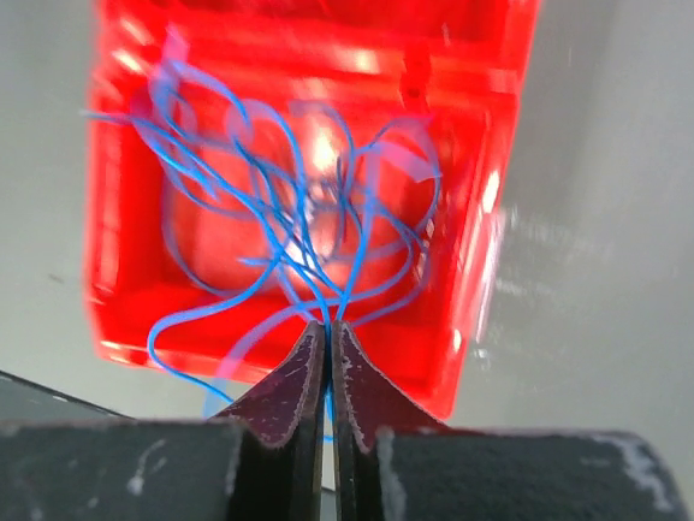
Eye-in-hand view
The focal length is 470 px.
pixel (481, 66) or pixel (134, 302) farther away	pixel (134, 302)
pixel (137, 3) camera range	166 millimetres
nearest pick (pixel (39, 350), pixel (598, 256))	pixel (598, 256)
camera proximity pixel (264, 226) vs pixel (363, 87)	pixel (363, 87)
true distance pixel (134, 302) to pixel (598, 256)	230 millimetres
